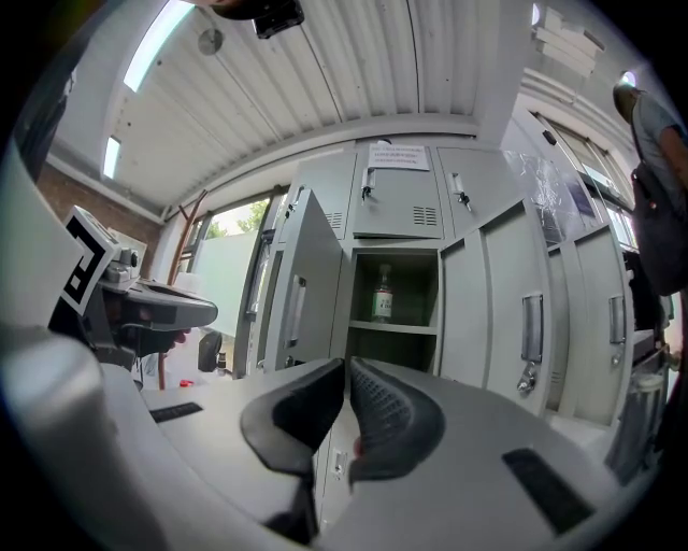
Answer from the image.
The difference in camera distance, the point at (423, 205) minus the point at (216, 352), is -1.1 m.
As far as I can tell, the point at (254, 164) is 1.6 m from the camera.
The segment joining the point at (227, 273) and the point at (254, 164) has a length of 1.5 m.
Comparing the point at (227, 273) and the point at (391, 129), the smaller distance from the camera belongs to the point at (391, 129).
